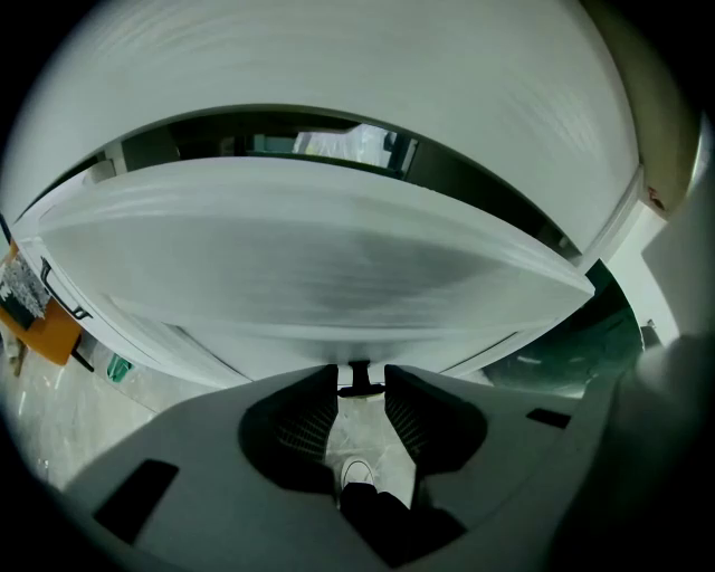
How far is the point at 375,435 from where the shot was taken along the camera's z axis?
435 mm
